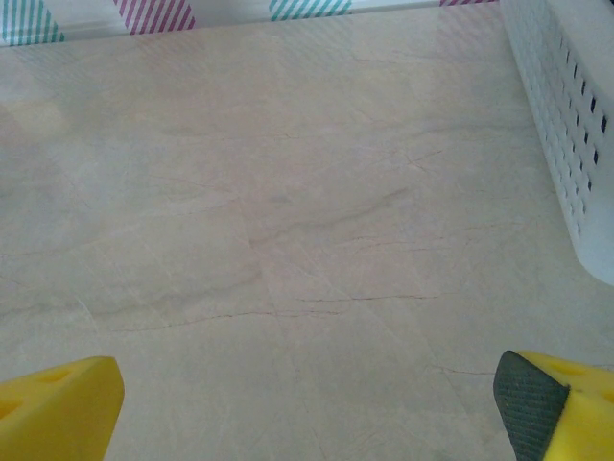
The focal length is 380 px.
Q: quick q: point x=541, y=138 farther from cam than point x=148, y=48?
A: No
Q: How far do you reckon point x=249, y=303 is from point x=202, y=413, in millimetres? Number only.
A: 52
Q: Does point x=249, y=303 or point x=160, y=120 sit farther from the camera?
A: point x=160, y=120
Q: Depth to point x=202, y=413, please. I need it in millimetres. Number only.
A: 156
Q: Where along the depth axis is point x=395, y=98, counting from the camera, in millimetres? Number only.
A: 274
